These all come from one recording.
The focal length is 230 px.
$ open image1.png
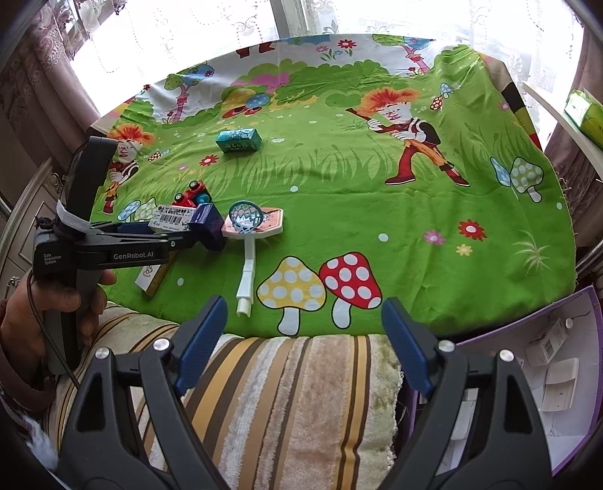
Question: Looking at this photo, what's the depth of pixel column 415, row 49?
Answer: 37.9 cm

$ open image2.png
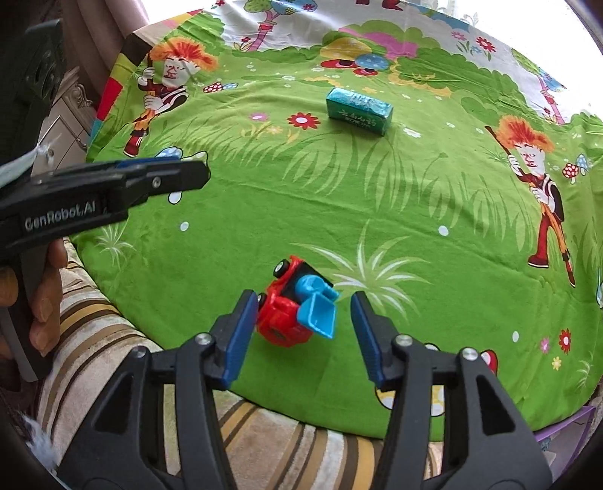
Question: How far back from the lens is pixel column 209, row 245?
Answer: 18.5 cm

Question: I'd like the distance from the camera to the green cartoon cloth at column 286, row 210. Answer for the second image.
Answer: 19.3 cm

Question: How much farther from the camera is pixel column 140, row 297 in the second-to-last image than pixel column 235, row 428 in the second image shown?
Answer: 13.5 cm

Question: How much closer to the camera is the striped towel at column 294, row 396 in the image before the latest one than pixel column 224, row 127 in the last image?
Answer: 14.3 cm

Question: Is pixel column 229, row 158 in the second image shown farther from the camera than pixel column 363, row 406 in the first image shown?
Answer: yep

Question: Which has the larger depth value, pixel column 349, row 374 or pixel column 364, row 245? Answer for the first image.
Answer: pixel column 364, row 245

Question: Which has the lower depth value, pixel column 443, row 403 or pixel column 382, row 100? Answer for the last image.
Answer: pixel column 443, row 403

